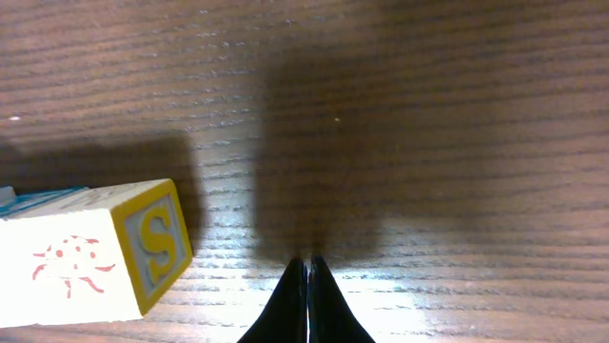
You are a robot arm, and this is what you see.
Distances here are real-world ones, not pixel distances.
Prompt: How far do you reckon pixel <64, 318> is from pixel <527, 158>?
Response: Just about 13.2 cm.

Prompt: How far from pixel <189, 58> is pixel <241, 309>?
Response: Around 8.4 cm, point to point.

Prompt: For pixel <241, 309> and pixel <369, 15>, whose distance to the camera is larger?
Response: Pixel <241, 309> sits farther back.

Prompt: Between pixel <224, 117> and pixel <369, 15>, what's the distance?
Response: Straight line: 5.0 cm.

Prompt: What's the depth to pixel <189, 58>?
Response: Its depth is about 9.0 cm.

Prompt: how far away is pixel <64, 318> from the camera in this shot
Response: That's 7.9 cm.

